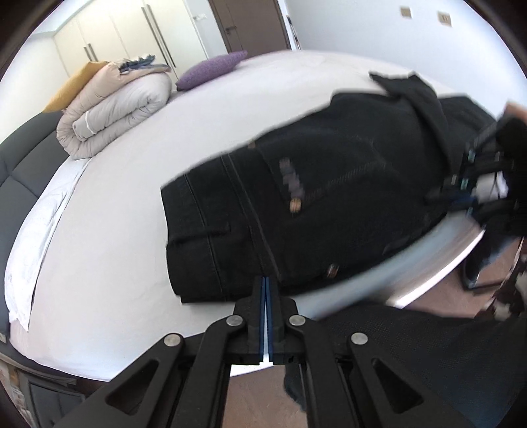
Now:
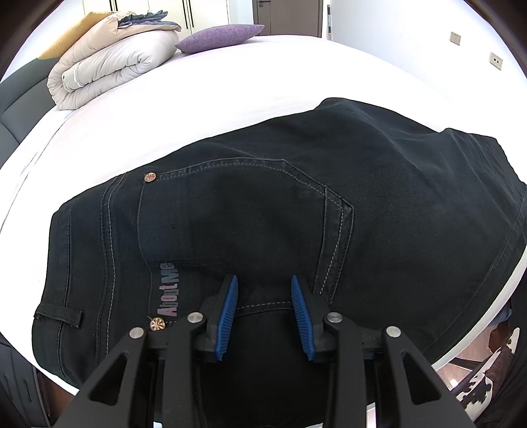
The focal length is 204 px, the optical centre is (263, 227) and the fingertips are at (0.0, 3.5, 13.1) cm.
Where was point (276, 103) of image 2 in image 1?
[299, 104]
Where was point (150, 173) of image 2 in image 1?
[251, 144]
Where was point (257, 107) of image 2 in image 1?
[284, 110]
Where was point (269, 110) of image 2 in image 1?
[295, 110]
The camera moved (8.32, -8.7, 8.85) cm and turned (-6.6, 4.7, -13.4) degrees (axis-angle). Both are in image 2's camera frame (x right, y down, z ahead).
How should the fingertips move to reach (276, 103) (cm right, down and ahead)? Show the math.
In image 1: (299, 104)
Lens distortion: too large to triangulate
Estimated depth ≈ 26.9 cm
Right of the camera ≈ 2.1 cm
Down from the camera ≈ -19.0 cm
From the fingertips = (right, down, depth) - fingertips = (2.1, -19.0, 26.9) - (0.0, 3.5, 13.1) = (2.1, -22.5, 13.8) cm
Would the fingertips close on that exact spot? no
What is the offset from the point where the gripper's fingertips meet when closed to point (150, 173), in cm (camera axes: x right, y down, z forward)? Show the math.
In image 1: (251, 144)
Lens distortion: too large to triangulate
Estimated depth ≈ 13.8 cm
Right of the camera ≈ -8.8 cm
Down from the camera ≈ -4.2 cm
From the fingertips = (right, down, depth) - fingertips = (-8.8, -4.2, 13.8) - (0.0, 3.5, 13.1) = (-8.8, -7.7, 0.7) cm
Would the fingertips close on that exact spot? no
